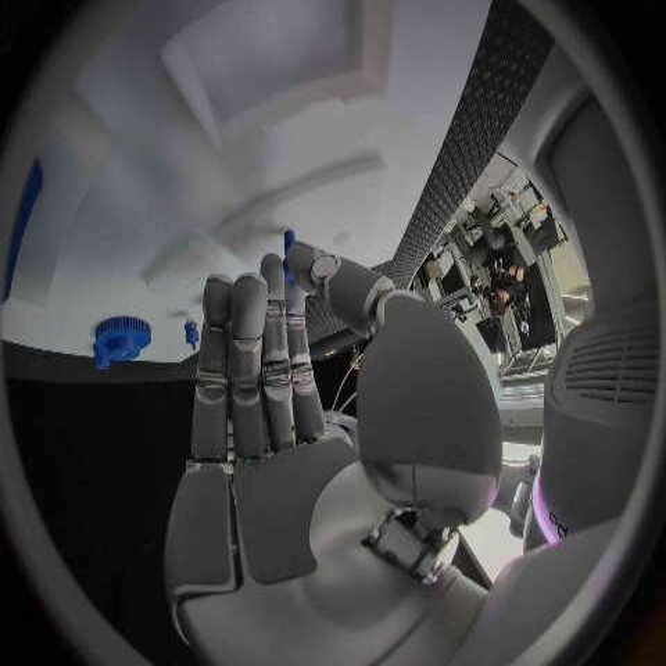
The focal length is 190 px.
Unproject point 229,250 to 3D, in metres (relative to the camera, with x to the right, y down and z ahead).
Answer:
(-0.068, -0.045, 0.115)

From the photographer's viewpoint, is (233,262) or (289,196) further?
(233,262)

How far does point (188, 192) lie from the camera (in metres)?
0.067

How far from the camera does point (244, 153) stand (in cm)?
6.6

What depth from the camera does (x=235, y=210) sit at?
0.300 ft

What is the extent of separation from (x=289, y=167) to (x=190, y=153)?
0.161 ft

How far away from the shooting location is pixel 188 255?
0.332 feet

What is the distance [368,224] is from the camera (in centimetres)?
15.2

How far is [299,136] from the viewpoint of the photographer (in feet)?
0.225

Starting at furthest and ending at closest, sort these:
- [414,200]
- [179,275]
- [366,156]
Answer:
1. [414,200]
2. [179,275]
3. [366,156]

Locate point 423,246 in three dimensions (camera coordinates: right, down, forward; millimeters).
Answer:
(150, -106, 257)

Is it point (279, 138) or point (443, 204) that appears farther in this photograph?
point (443, 204)

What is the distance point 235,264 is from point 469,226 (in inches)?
109.36

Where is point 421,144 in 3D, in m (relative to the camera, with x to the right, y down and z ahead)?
(0.061, -0.097, 0.089)

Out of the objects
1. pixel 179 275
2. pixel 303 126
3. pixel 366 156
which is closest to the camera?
pixel 303 126

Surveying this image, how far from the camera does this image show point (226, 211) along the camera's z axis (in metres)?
0.090

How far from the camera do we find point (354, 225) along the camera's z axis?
5.77 inches

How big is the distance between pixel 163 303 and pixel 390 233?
9.05 inches

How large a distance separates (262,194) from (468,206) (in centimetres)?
230.7

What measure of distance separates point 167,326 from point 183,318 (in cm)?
2.5

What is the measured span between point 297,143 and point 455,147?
0.124m

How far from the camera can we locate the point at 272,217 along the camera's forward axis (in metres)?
0.104

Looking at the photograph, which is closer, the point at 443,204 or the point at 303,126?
the point at 303,126
